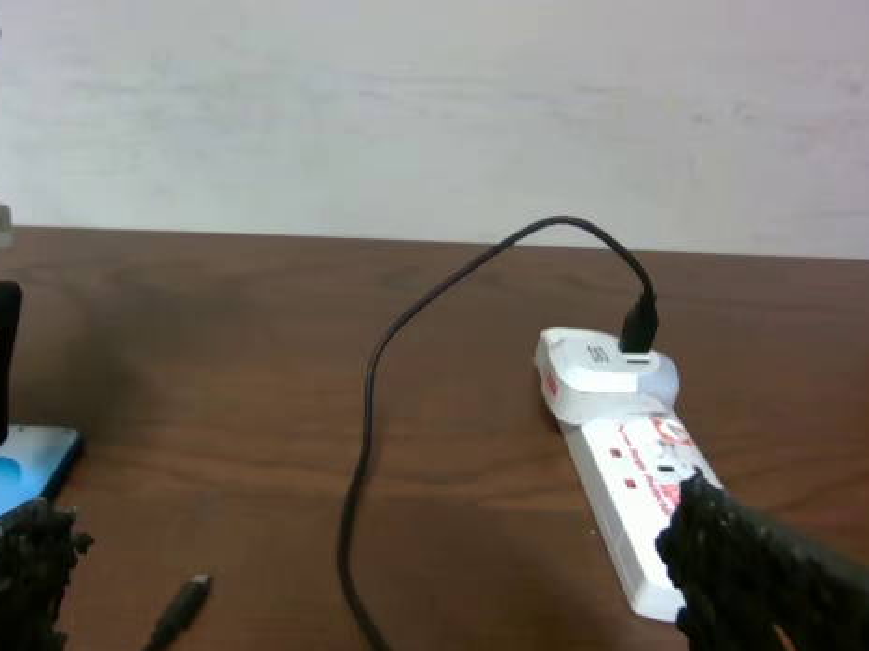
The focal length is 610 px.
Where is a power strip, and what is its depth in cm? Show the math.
Position in the image: (609, 389)
Edges: (585, 485), (693, 441)
Size in the image = √((693 − 585)² + (485 − 441)²) = 117 px
Physical size ≈ 6.1 cm
Distance = focal length × physical size ÷ size in the image = 610 × 6.1 ÷ 117 = 31.8 cm
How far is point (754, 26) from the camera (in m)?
0.50
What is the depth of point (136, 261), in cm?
56.2
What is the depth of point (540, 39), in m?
0.51
